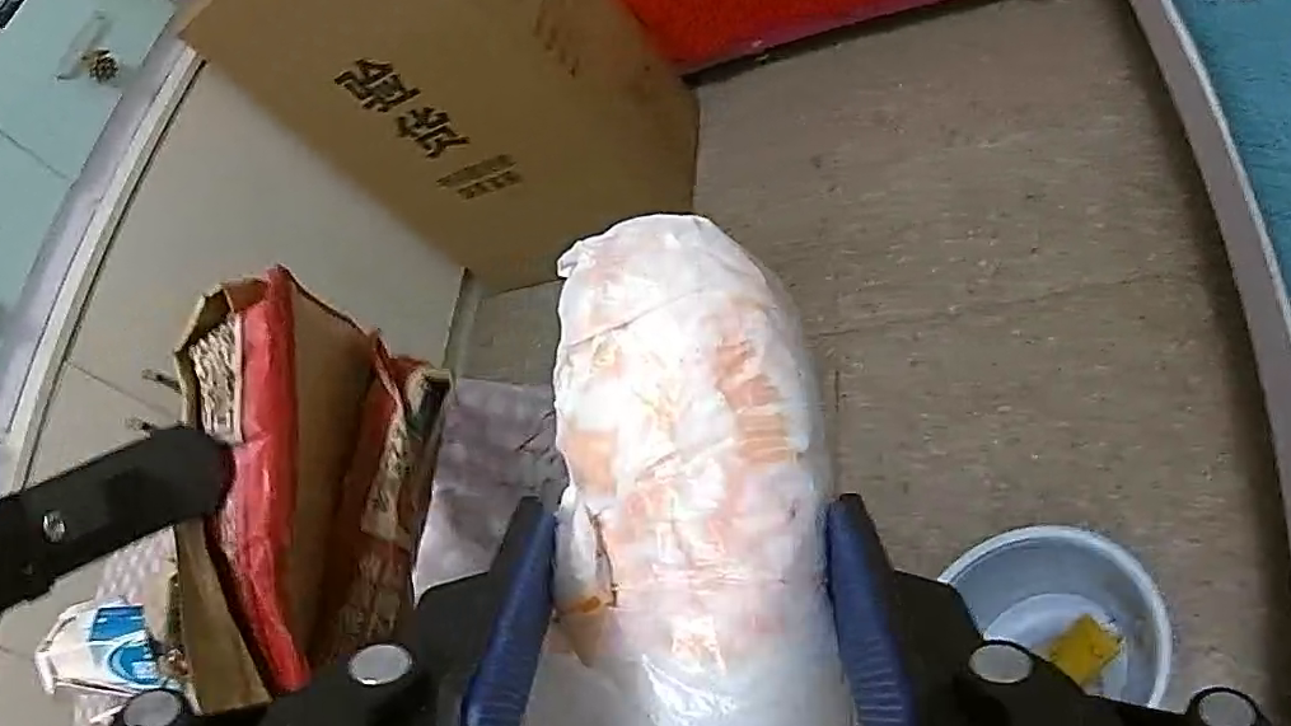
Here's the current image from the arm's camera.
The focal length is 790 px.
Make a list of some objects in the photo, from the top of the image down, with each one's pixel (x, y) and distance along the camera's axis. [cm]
cardboard box: [305, 563]; 15.2 cm
blue plastic basin: [1025, 586]; 75.5 cm
blue white package: [106, 647]; 44.9 cm
yellow sponge: [1084, 651]; 70.1 cm

